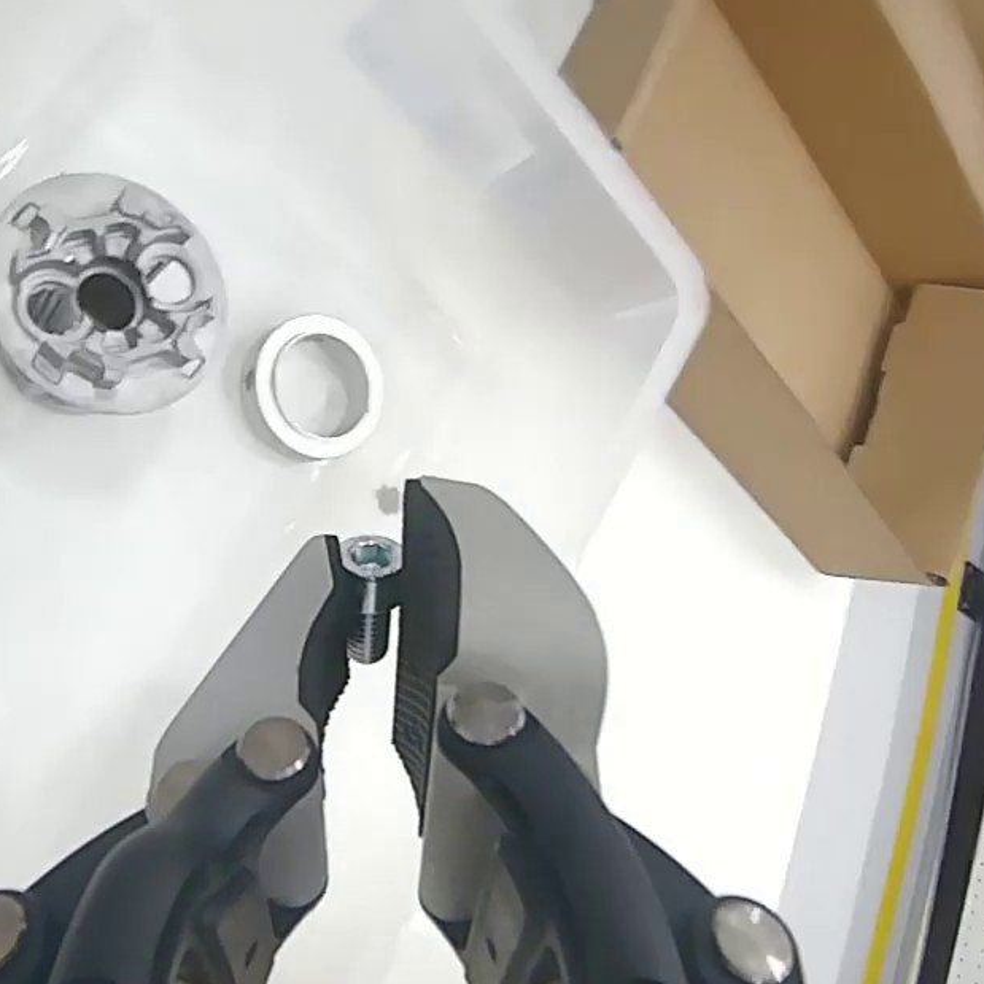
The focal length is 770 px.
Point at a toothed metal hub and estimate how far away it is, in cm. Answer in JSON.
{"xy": [100, 285], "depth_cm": 17.8}
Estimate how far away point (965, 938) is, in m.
1.304
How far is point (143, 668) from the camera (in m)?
0.243
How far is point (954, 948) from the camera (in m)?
1.334
